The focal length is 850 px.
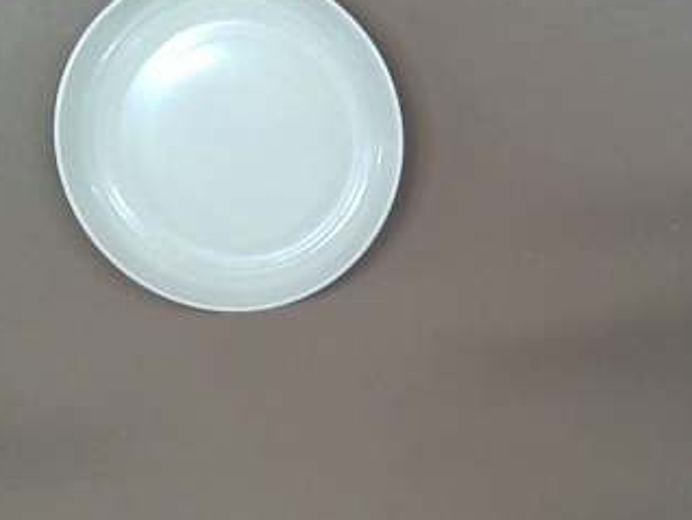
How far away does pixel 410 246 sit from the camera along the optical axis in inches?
20.64

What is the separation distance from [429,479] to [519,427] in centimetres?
7.0

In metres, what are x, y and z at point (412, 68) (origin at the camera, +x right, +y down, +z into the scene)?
(0.039, -0.112, 0.498)

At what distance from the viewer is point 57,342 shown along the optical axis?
54.3 centimetres

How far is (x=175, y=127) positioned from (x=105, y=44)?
2.33 inches

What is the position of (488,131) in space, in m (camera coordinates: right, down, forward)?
(0.086, -0.077, 0.507)

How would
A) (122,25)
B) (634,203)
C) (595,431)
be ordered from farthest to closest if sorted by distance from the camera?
1. (595,431)
2. (634,203)
3. (122,25)

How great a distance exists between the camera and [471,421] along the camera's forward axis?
1.813 ft

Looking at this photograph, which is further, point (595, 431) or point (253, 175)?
point (595, 431)

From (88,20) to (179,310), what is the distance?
0.180 meters

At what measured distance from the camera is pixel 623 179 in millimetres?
512

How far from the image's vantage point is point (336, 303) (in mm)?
534

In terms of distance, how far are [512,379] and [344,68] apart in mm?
225

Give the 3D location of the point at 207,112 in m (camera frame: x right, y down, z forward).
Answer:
(-0.081, -0.087, 0.501)

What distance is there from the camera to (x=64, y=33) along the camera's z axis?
1.628ft

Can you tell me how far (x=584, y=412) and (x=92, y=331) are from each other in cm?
32.4

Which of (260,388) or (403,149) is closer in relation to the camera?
(403,149)

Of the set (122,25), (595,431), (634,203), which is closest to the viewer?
(122,25)

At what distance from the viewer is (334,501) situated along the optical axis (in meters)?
0.569

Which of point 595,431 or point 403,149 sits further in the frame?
point 595,431

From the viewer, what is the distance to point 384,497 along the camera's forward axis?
1.862ft

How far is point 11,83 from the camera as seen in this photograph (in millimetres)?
504

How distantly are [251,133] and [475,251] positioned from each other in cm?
15.5
